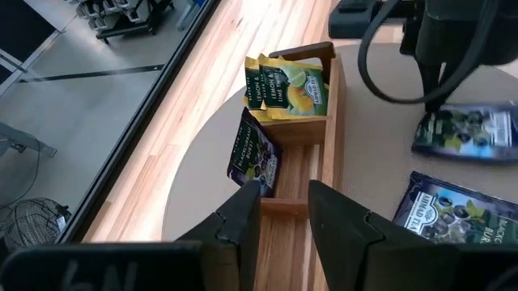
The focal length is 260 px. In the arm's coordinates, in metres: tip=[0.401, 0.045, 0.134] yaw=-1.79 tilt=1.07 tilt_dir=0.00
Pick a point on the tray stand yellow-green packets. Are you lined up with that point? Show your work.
Tray stand yellow-green packets: at (288, 85)
Going straight down, the gripper lands at: (336, 271)
Error right in the picture ≈ -0.008 m
Error up in the picture ≈ 0.150 m
Picture right, in the arm's axes = (cos(yaw), sin(yaw)) = (cos(-1.79), sin(-1.79)) = (-0.217, -0.976)
Picture up, in the arm's axes = (-sin(yaw), cos(yaw)) = (0.976, -0.217)
Move = error right × picture right + error up × picture up = -0.008 × (-0.217, -0.976) + 0.150 × (0.976, -0.217) = (0.148, -0.025) m
New position = tip + move = (0.401, 0.045) + (0.148, -0.025) = (0.549, 0.020) m
Length of the move = √(0.148² + (-0.025)²) = 0.150 m
Lined up (within 0.02 m)? 0.150 ≥ 0.02, so no
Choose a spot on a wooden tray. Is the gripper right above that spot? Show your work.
Wooden tray: at (333, 97)
Going straight down, the gripper lands at: (336, 271)
Error right in the picture ≈ 0.029 m
Error up in the picture ≈ 0.130 m
Picture right, in the arm's axes = (cos(yaw), sin(yaw)) = (cos(-1.79), sin(-1.79)) = (-0.217, -0.976)
Picture up, in the arm's axes = (-sin(yaw), cos(yaw)) = (0.976, -0.217)
Move = error right × picture right + error up × picture up = 0.029 × (-0.217, -0.976) + 0.130 × (0.976, -0.217) = (0.121, -0.057) m
New position = tip + move = (0.401, 0.045) + (0.121, -0.057) = (0.522, -0.012) m
Length of the move = √(0.121² + (-0.057)²) = 0.134 m
Lined up (within 0.02 m)? 0.134 ≥ 0.02, so no
